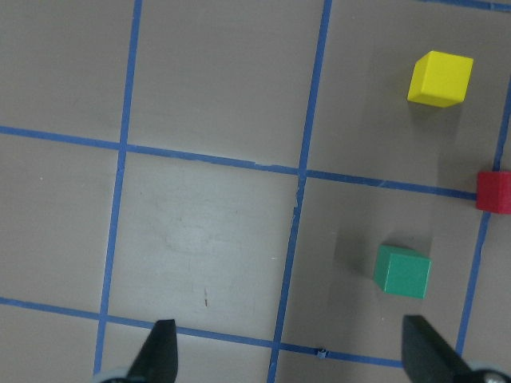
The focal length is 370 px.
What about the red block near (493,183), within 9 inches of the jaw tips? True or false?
False.
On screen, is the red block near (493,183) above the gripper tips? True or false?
True.
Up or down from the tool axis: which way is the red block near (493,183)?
Up.
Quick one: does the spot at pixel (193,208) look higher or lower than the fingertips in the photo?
Higher.
